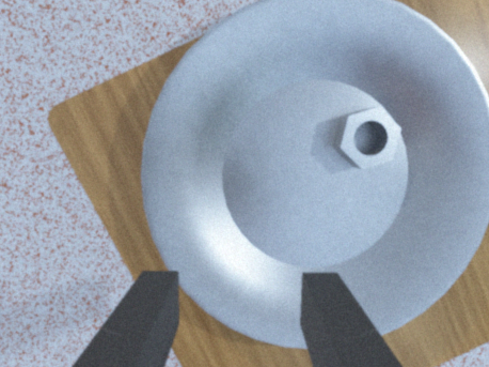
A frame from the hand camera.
With depth held fixed, what translation aligns the gripper with the nut? Report lengths in centimeters. No need to be exact.
Answer:
8 cm to the right / 6 cm up
How much lateral travel brings the tool tip in line with the plate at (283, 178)? Report lengths in centimeters. No need to be exact.
Answer:
3 cm to the right
What up/down adjustment of the end effector, in its own frame, centers it on point (270, 362)? Report lengths in centimeters. No need to be exact.
Answer:
10 cm down
left/right + up/down from the gripper's centerline to point (30, 0)
Report lengths in centimeters. No need to be exact.
Answer:
12 cm to the left / 13 cm up
Along the gripper's pointing direction, would the plate lie beyond a 14 cm advance? True or false?
Answer:
False
How far does the hand have to reach forward to get level with the nut? Report lengths in centimeters. No need to be exact.
Answer:
Roughly 10 cm
In the tool frame, what's the up/down move from the current aim to the plate? Report lengths in centimeters. No need to be exact.
Answer:
3 cm up
